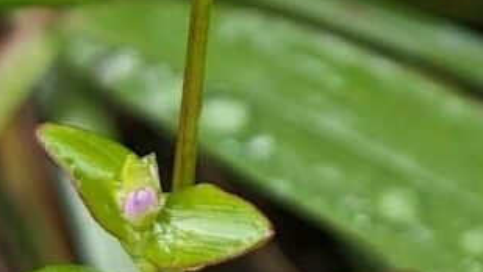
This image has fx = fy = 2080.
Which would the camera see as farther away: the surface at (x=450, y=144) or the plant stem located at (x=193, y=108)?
The surface at (x=450, y=144)

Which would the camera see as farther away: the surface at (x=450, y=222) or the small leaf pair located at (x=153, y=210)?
The surface at (x=450, y=222)

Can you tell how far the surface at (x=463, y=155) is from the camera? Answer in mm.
154mm

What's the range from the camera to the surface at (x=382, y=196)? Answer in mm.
152mm

